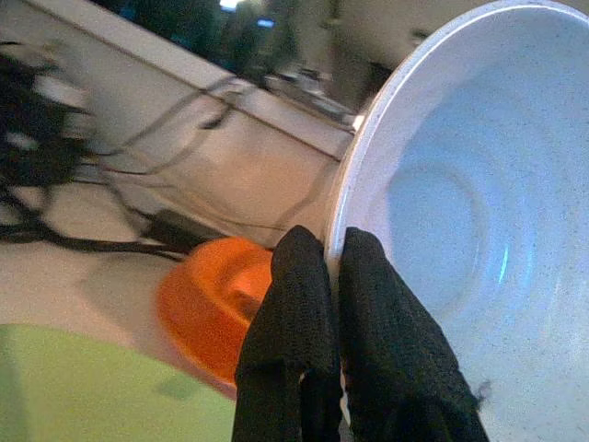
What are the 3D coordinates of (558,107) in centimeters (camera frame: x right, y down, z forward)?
(9.8, -4.3, 13.9)

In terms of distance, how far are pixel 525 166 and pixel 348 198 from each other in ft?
0.36

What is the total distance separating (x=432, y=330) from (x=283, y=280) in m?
0.03

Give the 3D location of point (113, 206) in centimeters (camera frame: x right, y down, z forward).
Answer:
(-24.8, -2.0, 49.5)

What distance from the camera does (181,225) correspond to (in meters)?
0.48

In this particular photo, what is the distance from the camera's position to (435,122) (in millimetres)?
131

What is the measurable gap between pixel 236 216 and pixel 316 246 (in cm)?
45.0

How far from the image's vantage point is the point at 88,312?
0.981ft

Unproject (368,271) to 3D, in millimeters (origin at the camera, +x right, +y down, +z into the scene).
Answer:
(14, 10, 74)

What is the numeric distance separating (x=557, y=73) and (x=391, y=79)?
0.09 meters

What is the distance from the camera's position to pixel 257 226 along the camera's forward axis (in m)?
0.52

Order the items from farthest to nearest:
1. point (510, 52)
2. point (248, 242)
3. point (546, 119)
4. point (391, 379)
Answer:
point (248, 242)
point (546, 119)
point (510, 52)
point (391, 379)

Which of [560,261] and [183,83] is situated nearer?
[560,261]

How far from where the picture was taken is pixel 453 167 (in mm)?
145

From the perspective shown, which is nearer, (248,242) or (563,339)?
(563,339)

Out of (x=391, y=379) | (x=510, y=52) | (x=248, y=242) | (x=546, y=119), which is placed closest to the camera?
(x=391, y=379)

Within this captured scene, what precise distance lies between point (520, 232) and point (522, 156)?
33 mm

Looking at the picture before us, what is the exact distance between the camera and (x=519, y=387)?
0.15 metres

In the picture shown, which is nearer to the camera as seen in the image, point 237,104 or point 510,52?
point 510,52

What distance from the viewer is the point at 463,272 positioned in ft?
0.51

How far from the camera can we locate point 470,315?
15.7 centimetres

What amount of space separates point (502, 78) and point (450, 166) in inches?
1.36

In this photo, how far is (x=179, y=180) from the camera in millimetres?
525
